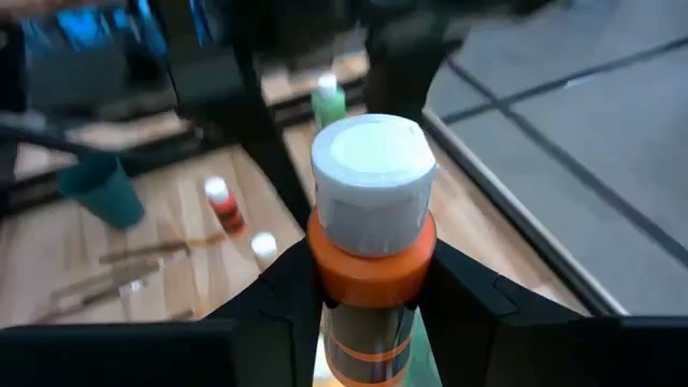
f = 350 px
> Out of the orange bottle near (220, 198) and the white cap near (371, 154), which one is the farther away? Answer in a sentence.
Of the two, the orange bottle near (220, 198) and the white cap near (371, 154), the farther is the orange bottle.
> Let me know the depth of the green bottle near (328, 98). I need it in cm. A rough figure will do. Answer in a sentence.
The depth at the green bottle near (328, 98) is 51cm.
